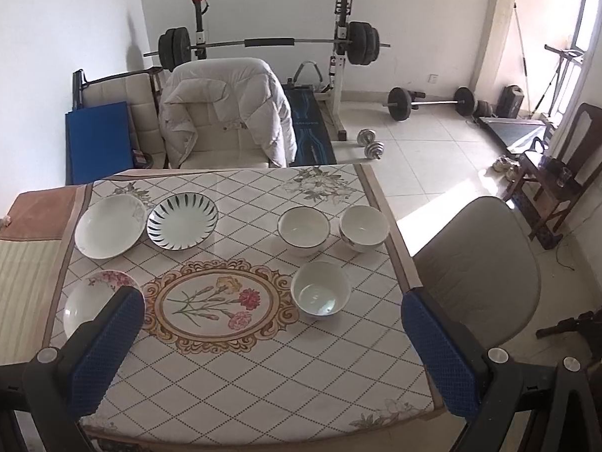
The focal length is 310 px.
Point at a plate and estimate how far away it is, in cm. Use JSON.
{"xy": [184, 218], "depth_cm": 75.0}
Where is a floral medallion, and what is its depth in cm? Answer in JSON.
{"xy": [215, 306], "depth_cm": 58.8}
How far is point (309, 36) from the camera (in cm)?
218.8
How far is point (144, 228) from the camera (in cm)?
72.7
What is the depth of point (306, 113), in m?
2.07
